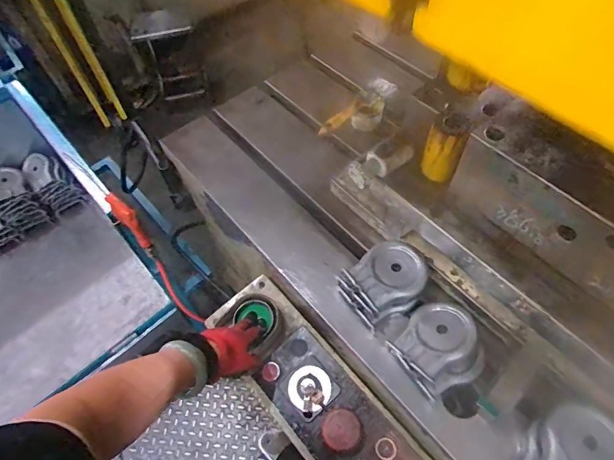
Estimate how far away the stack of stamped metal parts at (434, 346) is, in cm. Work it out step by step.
Endpoints: (415, 310), (471, 381)
Physical size ≈ 13.6 cm
Size in pixels = sqrt((471 - 415)^2 + (381 - 310)^2) = 90 px
Focal length ≈ 420 px
Distance from the camera = focal length * physical size / size in pixels = 420 * 13.6 / 90 = 63.5 cm
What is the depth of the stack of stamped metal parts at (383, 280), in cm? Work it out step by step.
Endpoints: (351, 308), (420, 255)
Physical size ≈ 14.3 cm
Size in pixels = sqrt((420 - 351)^2 + (308 - 255)^2) = 87 px
Distance from the camera = focal length * physical size / size in pixels = 420 * 14.3 / 87 = 69.0 cm
